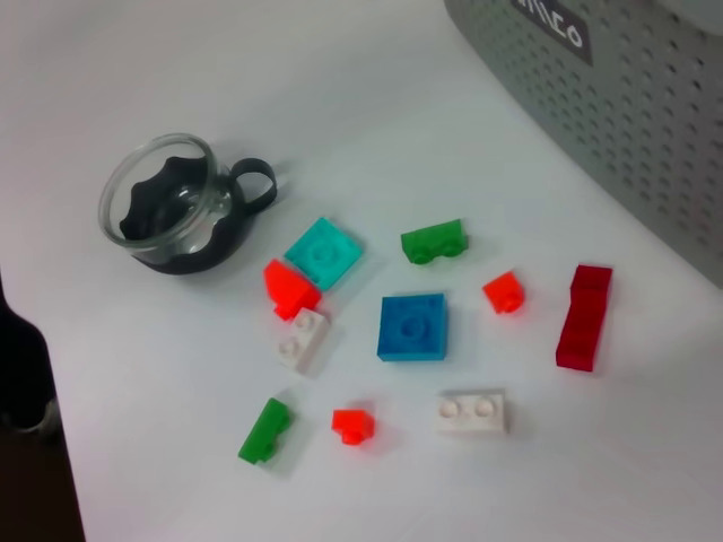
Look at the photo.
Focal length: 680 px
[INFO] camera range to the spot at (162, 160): 41.1 cm
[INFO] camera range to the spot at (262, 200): 41.0 cm
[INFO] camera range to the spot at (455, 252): 34.8 cm
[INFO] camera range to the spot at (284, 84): 46.2 cm
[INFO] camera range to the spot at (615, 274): 31.9 cm
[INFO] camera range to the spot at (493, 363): 32.1 cm
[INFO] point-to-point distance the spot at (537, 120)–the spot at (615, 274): 9.3 cm
